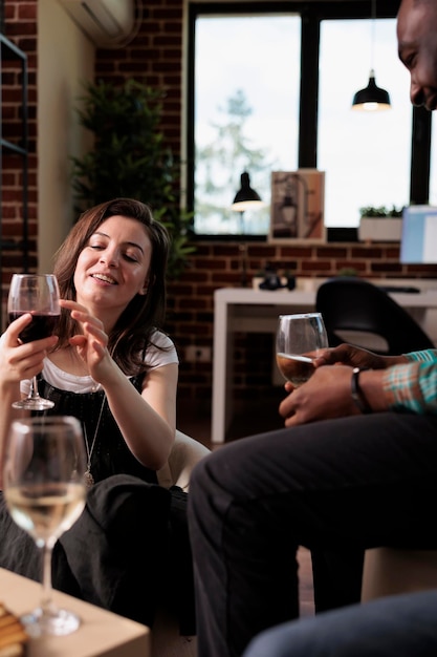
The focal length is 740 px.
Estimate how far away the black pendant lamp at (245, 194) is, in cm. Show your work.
Edges: (244, 171), (244, 212)
Actual size ~ 24.3 cm
Size in pixels = 212 - 171 = 41 px
Distance from the camera = focal length * actual size / size in pixels = 740 * 24.3 / 41 = 438.6 cm
